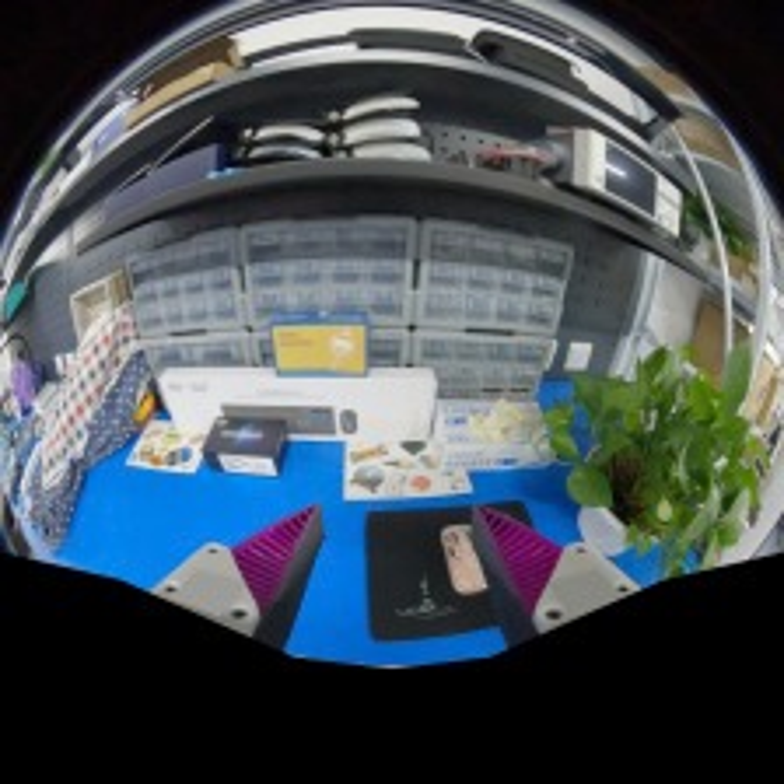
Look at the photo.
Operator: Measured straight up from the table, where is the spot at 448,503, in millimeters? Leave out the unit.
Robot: 0
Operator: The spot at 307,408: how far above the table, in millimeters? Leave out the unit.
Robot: 80
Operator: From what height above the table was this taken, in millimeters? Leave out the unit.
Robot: 400
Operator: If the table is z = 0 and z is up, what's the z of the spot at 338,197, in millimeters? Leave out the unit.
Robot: 431
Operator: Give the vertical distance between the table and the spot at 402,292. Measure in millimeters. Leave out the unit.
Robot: 267
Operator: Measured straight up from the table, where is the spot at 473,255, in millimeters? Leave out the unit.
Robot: 338
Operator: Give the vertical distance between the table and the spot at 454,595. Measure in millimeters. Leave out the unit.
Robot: 0
